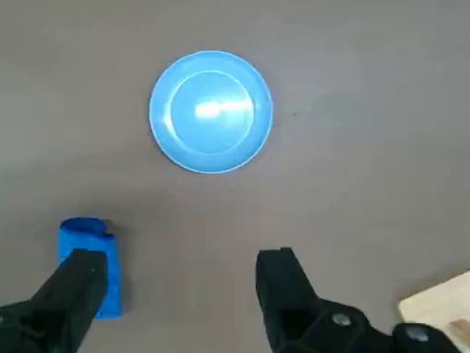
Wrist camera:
Teleop here, how wide is the plate so I can set the jaws? Reply in plain English.
About 19.7 cm across.
how far away is the plate from the camera in this shot
Reply in plain English.
Its depth is about 58.0 cm.
